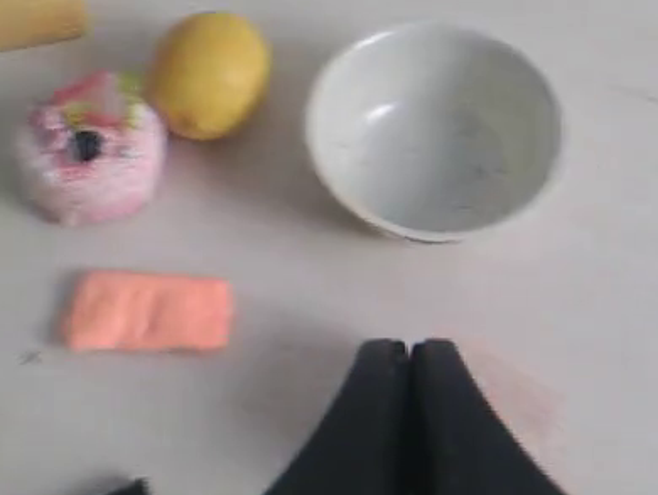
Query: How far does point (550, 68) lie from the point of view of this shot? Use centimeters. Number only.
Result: 49
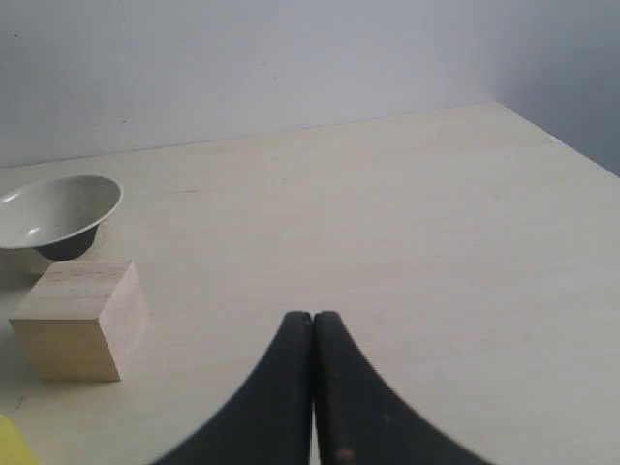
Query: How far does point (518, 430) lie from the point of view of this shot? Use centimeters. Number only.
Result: 28
